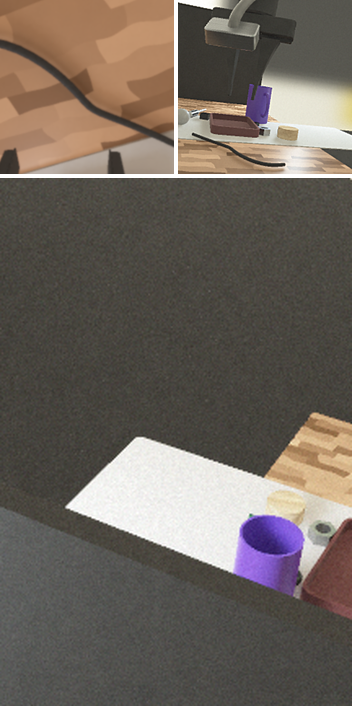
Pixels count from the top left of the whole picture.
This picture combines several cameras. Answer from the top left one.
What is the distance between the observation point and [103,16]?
7.63 inches

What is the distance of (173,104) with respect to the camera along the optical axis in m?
0.236

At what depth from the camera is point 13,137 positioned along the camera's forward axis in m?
0.251

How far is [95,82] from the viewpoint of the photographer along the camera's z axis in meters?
0.222

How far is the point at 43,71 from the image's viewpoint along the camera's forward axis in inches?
8.45

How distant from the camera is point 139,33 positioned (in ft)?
0.659

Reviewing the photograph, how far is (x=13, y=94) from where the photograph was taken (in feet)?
0.740

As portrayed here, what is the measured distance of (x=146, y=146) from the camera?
0.259 m
